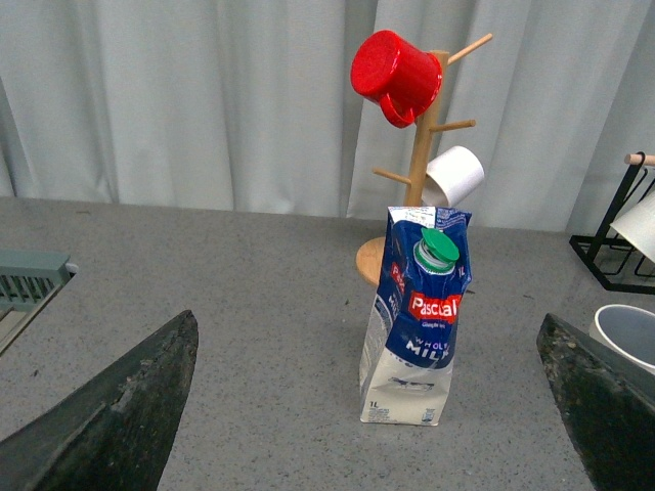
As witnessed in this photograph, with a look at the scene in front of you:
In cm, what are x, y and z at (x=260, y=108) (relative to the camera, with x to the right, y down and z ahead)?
(-10.2, -21.9, 62.6)

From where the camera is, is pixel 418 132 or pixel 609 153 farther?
pixel 609 153

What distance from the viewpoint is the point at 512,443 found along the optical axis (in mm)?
377

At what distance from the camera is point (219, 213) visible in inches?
27.85

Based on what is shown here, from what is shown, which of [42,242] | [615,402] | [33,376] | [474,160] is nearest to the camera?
[615,402]

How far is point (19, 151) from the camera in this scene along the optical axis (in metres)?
0.681

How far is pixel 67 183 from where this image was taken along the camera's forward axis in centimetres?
70.4

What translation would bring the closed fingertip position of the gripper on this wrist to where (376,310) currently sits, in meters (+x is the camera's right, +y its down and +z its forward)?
(0.036, 0.036, 0.281)

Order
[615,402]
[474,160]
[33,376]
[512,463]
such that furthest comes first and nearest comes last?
1. [474,160]
2. [33,376]
3. [512,463]
4. [615,402]

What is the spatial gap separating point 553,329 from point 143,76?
2.177 feet

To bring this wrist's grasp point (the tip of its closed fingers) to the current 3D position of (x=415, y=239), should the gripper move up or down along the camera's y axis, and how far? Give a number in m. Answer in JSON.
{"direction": "up", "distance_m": 0.027}

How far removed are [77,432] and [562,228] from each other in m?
0.803

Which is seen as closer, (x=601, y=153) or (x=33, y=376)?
(x=33, y=376)

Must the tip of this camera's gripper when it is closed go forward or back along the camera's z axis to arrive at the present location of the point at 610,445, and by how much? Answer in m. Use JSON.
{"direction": "back", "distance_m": 0.025}

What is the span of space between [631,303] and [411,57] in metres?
0.462

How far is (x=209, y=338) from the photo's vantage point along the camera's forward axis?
0.465 m

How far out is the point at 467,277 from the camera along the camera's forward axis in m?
0.282

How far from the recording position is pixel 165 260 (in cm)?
58.5

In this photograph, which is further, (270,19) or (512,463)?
(270,19)

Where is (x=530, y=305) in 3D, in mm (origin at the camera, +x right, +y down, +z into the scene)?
(274, 72, 547)

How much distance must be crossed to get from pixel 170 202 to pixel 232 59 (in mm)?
266

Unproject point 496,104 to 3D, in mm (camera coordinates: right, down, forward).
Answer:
(247, -214, 591)

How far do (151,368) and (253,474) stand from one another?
1.025ft

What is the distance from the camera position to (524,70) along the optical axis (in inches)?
22.77

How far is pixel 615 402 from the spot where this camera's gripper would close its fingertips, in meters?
0.052

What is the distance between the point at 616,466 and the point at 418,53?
408mm

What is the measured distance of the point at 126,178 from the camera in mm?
695
